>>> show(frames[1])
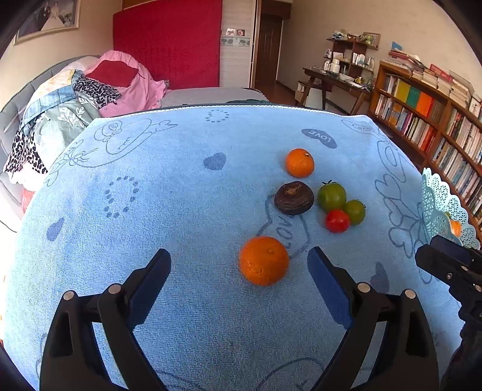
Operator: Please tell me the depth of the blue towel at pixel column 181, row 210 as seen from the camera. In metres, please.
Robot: The camera is 0.187 meters from the blue towel at pixel column 181, row 210.
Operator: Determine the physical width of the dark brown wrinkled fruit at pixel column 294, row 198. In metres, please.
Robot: Somewhere near 0.045 meters.
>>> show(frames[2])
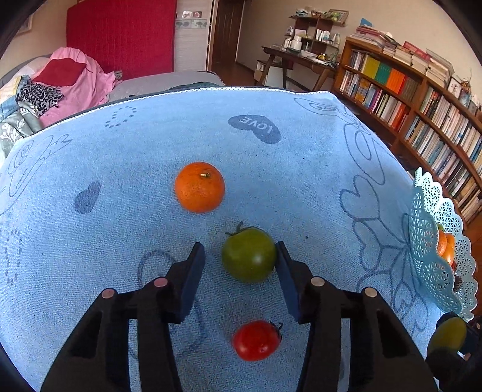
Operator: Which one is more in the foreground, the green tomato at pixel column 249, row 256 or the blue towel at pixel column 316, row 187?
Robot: The green tomato, I think.
